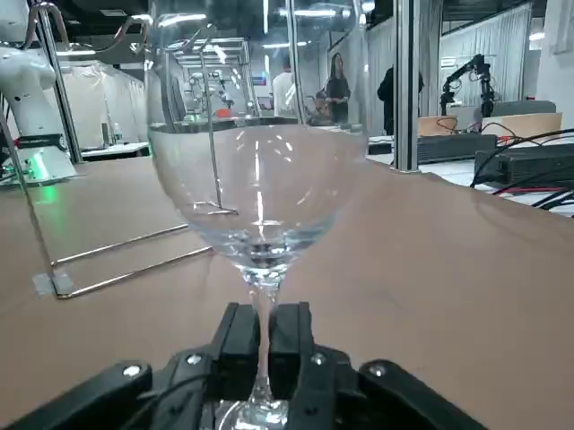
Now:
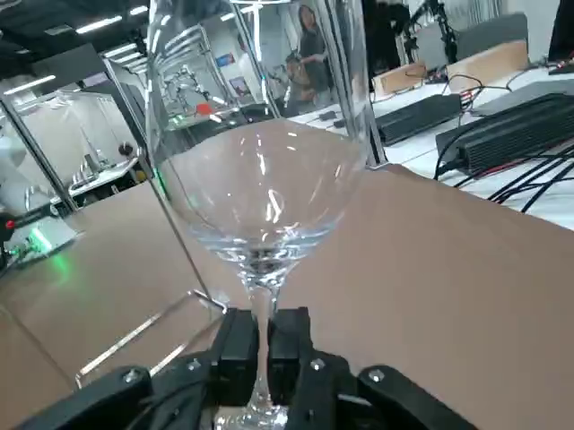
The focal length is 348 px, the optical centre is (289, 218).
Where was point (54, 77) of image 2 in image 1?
[93, 53]
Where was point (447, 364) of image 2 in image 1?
[499, 309]
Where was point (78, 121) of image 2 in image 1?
[104, 94]
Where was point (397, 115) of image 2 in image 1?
[432, 139]
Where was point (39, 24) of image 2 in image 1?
[94, 2]
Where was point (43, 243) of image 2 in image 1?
[41, 170]
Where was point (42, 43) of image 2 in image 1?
[93, 20]
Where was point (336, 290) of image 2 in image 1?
[363, 243]
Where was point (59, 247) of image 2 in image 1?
[55, 180]
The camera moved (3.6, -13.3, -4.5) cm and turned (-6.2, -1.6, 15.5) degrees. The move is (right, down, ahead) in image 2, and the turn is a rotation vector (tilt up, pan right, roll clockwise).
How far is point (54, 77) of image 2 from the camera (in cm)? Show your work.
Same point in image 1: (93, 53)
Lens distortion: small
Corrected for the turn = (93, 53) rotated by (6.2, 1.6, -15.5) degrees = (53, 69)
Disparity in y = 69 − 77 = -8 px, too small to triangulate
Estimated depth ≈ 628.3 cm
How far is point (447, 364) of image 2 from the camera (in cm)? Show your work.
Same point in image 1: (499, 309)
Lens distortion: small
Corrected for the turn = (499, 309) rotated by (6.2, 1.6, -15.5) degrees = (521, 211)
Disparity in y = 211 − 364 = -153 px
Pixels from centre = 211 − 218 = -7 px
Depth = (focal length × move down − pixels from centre × move ahead) ÷ disparity = (348 × (-13.3) − (-7) × (-4.5)) ÷ (-153) = (-4628.4 − 31.5) ÷ (-153) = -4659.9 ÷ (-153) = 30.5 cm
